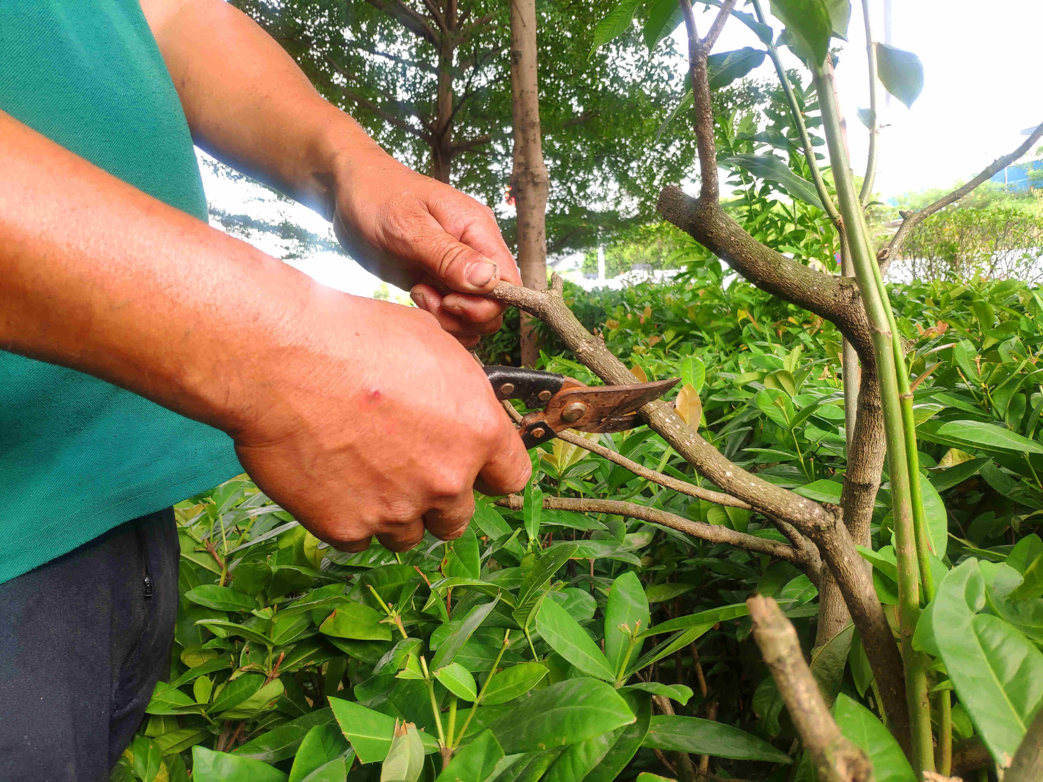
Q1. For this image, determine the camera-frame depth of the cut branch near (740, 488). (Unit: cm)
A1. About 41.4 cm.

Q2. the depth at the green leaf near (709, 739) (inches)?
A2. About 15.5 in.

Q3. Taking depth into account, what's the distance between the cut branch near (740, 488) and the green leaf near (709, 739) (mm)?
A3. About 124 mm.

